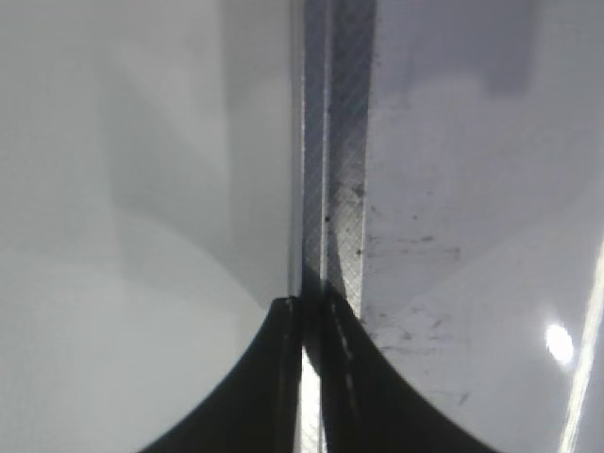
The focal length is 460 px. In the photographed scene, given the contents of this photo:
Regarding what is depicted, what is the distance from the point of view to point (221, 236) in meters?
0.121

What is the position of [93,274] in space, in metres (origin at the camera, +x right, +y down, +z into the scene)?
(-0.053, 0.016, 0.120)

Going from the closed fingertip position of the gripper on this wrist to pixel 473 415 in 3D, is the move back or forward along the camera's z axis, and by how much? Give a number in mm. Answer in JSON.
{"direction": "forward", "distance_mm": 22}

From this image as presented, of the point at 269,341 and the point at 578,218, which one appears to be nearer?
the point at 269,341

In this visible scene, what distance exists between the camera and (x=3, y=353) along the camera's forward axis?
0.124 meters

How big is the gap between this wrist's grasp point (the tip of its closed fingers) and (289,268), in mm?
22

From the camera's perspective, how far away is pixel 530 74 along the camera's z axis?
0.110 m

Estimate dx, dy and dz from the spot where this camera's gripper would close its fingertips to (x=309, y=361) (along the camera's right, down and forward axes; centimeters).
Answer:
(-0.1, 0.7, 1.0)

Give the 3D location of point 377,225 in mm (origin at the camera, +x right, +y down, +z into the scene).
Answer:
(19, 4, 118)

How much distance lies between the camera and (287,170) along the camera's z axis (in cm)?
11.7

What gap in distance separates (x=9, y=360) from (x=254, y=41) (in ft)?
0.344

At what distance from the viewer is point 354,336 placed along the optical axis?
3.76 inches

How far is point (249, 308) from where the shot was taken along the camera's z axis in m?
0.129

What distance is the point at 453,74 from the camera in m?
0.108

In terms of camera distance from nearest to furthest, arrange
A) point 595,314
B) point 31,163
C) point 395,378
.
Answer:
point 395,378 → point 31,163 → point 595,314

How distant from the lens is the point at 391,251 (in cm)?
12.0

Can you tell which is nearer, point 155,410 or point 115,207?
point 115,207

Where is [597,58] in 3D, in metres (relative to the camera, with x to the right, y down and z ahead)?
(0.070, -0.036, 0.111)

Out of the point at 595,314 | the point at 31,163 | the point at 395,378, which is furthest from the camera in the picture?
the point at 595,314

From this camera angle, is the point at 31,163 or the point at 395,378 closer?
the point at 395,378

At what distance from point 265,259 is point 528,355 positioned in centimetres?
8.2

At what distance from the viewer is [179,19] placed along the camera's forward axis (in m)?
0.103

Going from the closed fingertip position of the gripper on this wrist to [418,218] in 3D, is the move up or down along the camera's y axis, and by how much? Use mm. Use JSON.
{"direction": "up", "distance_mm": 33}

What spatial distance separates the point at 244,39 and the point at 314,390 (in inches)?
3.76

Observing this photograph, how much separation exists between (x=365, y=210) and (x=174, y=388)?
75 mm

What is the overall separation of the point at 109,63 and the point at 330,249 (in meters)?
0.067

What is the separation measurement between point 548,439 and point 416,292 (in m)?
0.074
